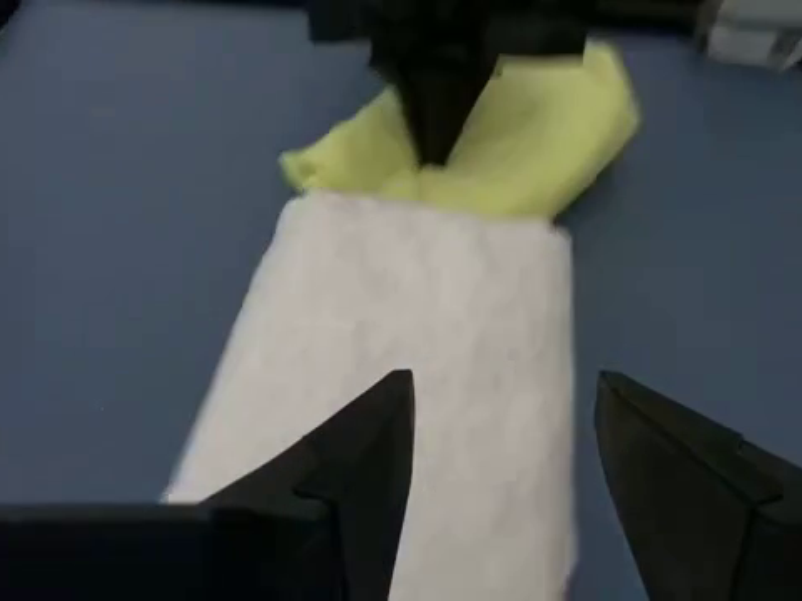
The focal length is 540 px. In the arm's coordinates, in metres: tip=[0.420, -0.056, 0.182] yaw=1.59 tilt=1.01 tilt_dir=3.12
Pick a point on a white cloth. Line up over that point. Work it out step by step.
White cloth: pixel (398, 284)
Spot straight below the gripper: (479, 542)
Gap right in the picture ≈ -0.037 m
Gap up in the picture ≈ 0.113 m
Picture right, in the arm's axes = (cos(yaw), sin(yaw)) = (cos(1.59), sin(1.59)) = (-0.019, 1.000)
Picture up, in the arm's axes = (-sin(yaw), cos(yaw)) = (-1.000, -0.019)
Move = gap right · picture right + gap up · picture up = -0.037 · (-0.019, 1.000) + 0.113 · (-1.000, -0.019) = (-0.112, -0.039) m
Goal = tip + move = (0.420, -0.056) + (-0.112, -0.039) = (0.308, -0.095) m
Distance to move = √((-0.112)² + (-0.039)²) = 0.119 m
Lined up to begin with (within 0.02 m)? 0.119 ≥ 0.02, so no
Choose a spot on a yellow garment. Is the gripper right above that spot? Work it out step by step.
Yellow garment: pixel (553, 119)
Spot straight below the gripper: (479, 542)
Gap right in the picture ≈ 0.052 m
Gap up in the picture ≈ 0.260 m
Picture right, in the arm's axes = (cos(yaw), sin(yaw)) = (cos(1.59), sin(1.59)) = (-0.019, 1.000)
Picture up, in the arm's axes = (-sin(yaw), cos(yaw)) = (-1.000, -0.019)
Move = gap right · picture right + gap up · picture up = 0.052 · (-0.019, 1.000) + 0.260 · (-1.000, -0.019) = (-0.261, 0.047) m
Goal = tip + move = (0.420, -0.056) + (-0.261, 0.047) = (0.159, -0.009) m
Distance to move = √((-0.261)² + 0.047²) = 0.265 m
Lined up (within 0.02 m)? 0.265 ≥ 0.02, so no
